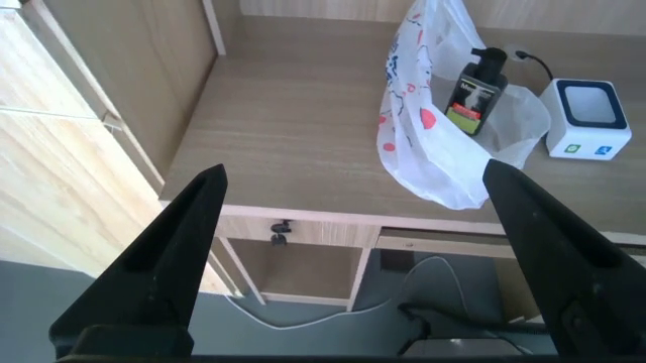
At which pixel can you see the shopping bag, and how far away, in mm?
(434, 151), 426 mm

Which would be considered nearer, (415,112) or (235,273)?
(415,112)

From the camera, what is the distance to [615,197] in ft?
1.553

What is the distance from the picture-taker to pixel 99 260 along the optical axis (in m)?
0.872

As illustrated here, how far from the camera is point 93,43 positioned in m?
0.353

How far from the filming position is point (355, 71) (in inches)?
24.09

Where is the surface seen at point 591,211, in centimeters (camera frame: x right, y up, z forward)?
(37.7, -2.9, 46.1)

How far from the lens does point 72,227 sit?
27.32 inches

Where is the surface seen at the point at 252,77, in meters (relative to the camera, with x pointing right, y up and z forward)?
(-0.121, 0.202, 0.599)

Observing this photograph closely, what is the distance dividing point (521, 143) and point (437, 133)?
4.85 inches

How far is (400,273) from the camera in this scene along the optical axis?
112.1 centimetres

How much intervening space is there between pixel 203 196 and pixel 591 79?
768 mm

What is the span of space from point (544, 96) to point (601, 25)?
12.66 inches

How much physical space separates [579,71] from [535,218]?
717mm

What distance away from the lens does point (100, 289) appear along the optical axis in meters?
0.075

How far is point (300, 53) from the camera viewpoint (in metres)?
0.639

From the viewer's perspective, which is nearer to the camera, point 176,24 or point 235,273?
point 176,24

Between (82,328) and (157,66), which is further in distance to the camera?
(157,66)
